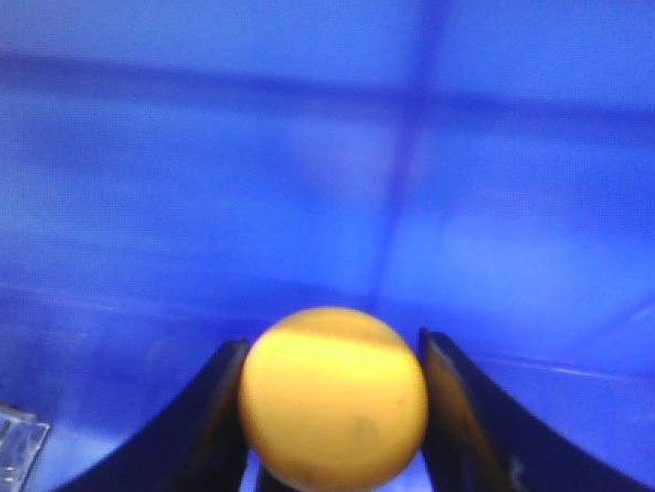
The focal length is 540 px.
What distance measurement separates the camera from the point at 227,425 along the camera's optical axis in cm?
9.2

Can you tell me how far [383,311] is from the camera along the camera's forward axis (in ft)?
0.546

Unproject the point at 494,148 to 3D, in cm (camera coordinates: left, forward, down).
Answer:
(-2.9, 9.3, -1.7)

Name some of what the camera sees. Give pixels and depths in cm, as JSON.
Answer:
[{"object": "yellow button", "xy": [333, 401], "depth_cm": 9.7}]

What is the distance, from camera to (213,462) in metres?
0.083

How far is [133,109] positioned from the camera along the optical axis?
95mm

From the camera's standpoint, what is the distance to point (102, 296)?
189 mm

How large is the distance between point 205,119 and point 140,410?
12.7 cm

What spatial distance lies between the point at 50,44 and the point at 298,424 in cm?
7.4

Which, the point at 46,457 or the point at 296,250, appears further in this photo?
the point at 46,457

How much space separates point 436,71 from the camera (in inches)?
3.11

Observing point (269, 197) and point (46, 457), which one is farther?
point (46, 457)

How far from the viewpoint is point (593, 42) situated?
7.1 cm

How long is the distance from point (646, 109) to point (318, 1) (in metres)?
0.051

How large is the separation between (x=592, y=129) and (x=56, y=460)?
7.20 inches

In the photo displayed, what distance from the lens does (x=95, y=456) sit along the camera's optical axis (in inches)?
7.12

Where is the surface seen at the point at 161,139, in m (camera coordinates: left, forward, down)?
(0.032, 0.102, -0.020)

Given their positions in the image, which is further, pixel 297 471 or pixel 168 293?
pixel 168 293
